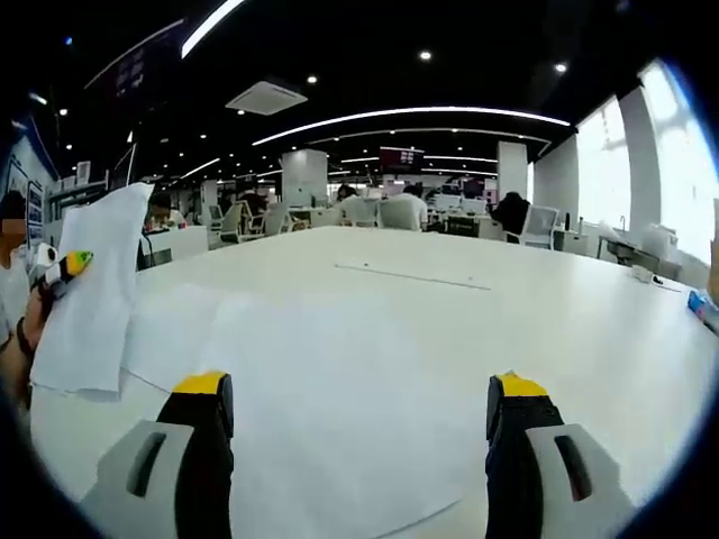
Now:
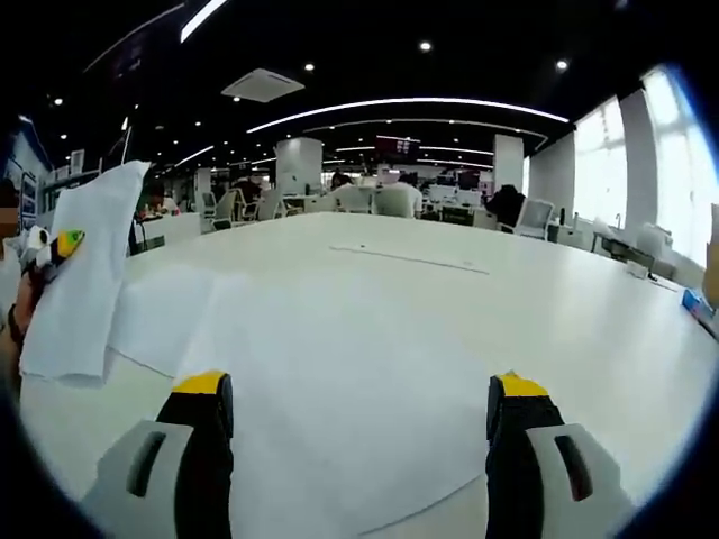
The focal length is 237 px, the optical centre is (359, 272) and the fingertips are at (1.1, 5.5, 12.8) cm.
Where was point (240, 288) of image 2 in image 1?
[246, 306]
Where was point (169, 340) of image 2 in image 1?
[178, 359]
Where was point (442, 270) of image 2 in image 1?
[445, 287]
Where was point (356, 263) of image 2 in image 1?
[360, 281]
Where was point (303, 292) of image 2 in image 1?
[309, 314]
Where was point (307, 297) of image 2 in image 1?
[312, 319]
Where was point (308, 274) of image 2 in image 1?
[313, 295]
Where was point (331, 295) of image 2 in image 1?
[336, 318]
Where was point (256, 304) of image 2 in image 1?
[263, 327]
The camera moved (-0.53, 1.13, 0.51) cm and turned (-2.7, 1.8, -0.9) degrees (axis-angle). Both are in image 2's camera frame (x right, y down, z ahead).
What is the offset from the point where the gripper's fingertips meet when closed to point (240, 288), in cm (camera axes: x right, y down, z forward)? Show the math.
Match in image 1: (246, 306)
Lens distortion: small
Corrected for the turn = (246, 306) rotated by (2.7, -1.8, 0.9) degrees = (237, 293)
Shift in y = 293 - 288 = 5 px, too small to triangulate
Depth ≈ 26.1 cm
Right of the camera ≈ -14.4 cm
Down from the camera ≈ 1.9 cm
Offset = (right, down, depth) - fingertips = (-14.4, 1.9, 26.1) - (1.1, 5.5, 12.8) = (-15.5, -3.6, 13.3) cm
Between the fingers? no
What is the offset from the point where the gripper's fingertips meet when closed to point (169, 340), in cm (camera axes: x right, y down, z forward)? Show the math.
Match in image 1: (178, 359)
Lens distortion: too large to triangulate
Depth ≈ 14.8 cm
Right of the camera ≈ -16.4 cm
Down from the camera ≈ 5.9 cm
Offset = (right, down, depth) - fingertips = (-16.4, 5.9, 14.8) - (1.1, 5.5, 12.8) = (-17.5, 0.4, 2.0) cm
Between the fingers? no
